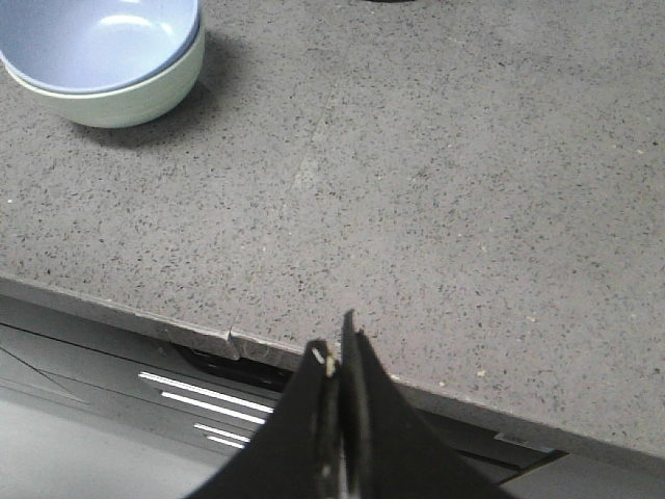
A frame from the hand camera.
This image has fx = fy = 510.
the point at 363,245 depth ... 313 mm
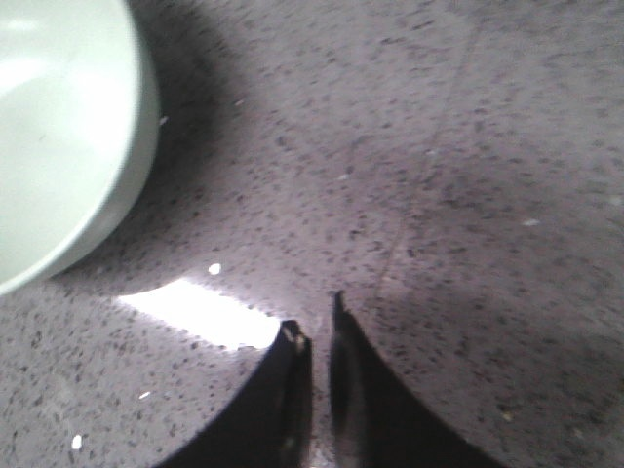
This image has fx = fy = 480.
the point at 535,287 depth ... 163 mm
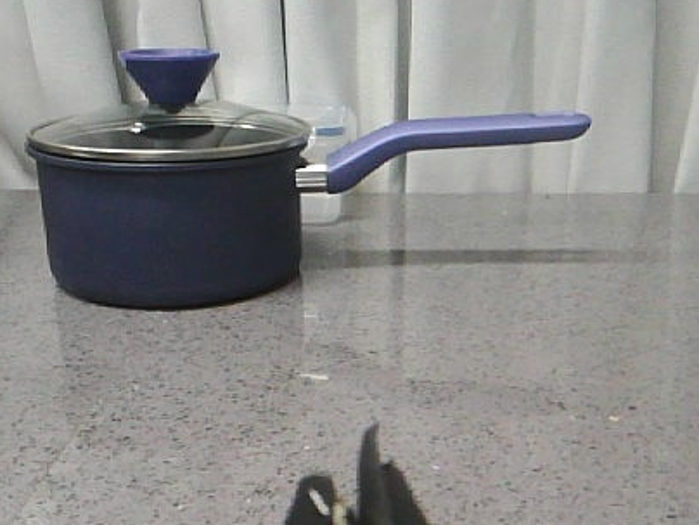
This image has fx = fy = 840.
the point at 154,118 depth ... 507 mm
